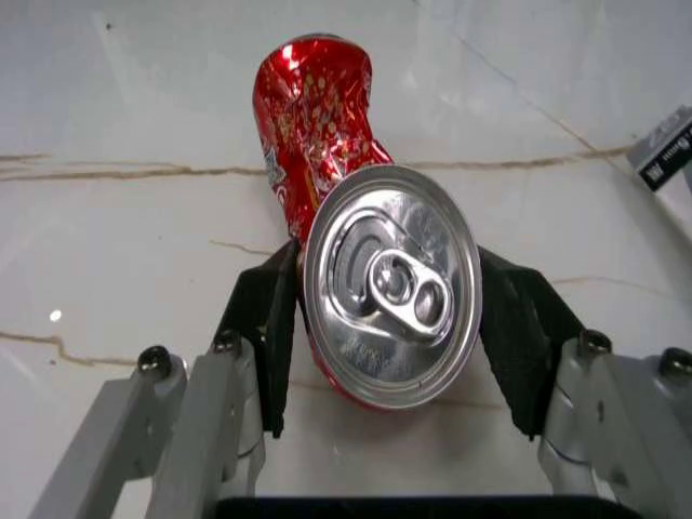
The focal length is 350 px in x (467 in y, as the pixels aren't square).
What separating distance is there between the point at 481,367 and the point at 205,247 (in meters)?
0.13

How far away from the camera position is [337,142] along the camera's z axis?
5.36 inches

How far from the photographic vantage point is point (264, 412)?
9.0cm

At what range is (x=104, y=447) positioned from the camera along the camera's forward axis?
0.205ft

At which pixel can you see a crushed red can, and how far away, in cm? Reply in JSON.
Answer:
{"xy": [325, 119], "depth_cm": 13.6}

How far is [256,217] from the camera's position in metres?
0.18

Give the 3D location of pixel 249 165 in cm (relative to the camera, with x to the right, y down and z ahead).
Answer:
(-5.4, -4.2, 20.2)

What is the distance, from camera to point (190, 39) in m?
0.32

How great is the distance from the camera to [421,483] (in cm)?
10.7

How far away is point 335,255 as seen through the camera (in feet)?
0.35

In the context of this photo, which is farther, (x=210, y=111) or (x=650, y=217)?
(x=210, y=111)

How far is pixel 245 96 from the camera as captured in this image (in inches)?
9.72

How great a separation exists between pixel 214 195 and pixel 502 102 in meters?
0.17

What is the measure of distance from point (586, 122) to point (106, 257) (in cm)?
26.1

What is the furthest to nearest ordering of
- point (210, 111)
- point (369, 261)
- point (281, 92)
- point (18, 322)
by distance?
point (210, 111), point (18, 322), point (281, 92), point (369, 261)

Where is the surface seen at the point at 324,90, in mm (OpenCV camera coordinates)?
(-7, -50, 134)

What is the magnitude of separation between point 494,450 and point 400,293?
4.9cm
